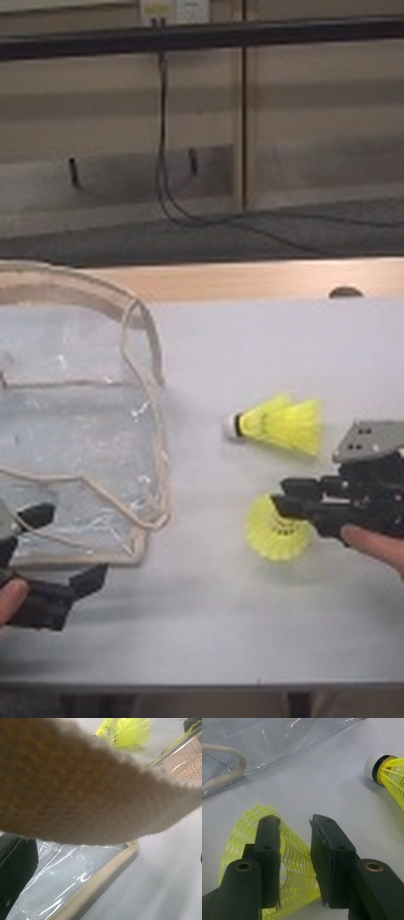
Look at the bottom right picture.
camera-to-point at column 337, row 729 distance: 282mm
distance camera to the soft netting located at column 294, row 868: 122mm
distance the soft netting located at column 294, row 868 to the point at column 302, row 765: 153mm
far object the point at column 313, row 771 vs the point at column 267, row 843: The point at column 313, row 771
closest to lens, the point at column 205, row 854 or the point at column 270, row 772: The point at column 205, row 854
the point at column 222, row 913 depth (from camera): 49mm
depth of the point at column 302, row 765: 246mm
